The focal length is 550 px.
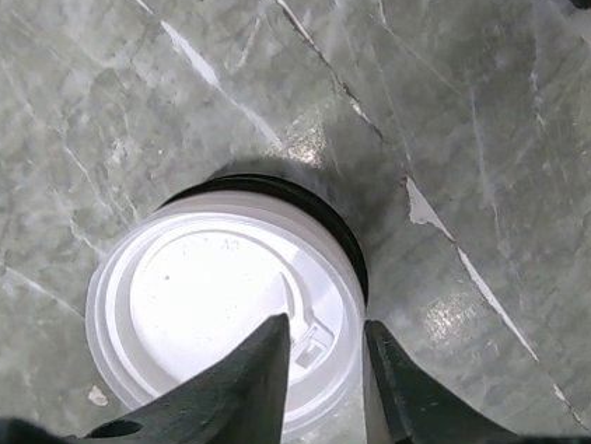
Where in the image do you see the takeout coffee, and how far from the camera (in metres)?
[202, 296], 0.192 metres

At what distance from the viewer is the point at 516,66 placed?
0.207 m

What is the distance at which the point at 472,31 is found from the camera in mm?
207

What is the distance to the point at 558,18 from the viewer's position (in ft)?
0.659

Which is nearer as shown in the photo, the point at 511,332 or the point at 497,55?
the point at 497,55

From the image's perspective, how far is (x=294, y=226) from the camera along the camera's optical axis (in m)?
0.175

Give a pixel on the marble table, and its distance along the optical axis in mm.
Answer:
(573, 205), 214 mm

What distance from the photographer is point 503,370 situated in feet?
0.765

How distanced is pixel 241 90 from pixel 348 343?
10.9 centimetres

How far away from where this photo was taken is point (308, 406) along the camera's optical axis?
0.653 feet

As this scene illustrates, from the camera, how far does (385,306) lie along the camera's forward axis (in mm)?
235

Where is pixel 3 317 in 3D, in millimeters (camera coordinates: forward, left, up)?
(264, 135, -45)

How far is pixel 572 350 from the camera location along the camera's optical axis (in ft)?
0.743

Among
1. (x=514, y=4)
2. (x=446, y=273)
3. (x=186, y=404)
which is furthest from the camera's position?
(x=446, y=273)

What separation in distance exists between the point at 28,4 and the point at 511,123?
195mm

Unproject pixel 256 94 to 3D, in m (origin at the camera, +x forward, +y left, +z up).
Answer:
(0.224, 0.015, 0.050)

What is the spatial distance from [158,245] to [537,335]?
0.161m

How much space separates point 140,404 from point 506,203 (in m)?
0.162

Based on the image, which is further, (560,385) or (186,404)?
(560,385)
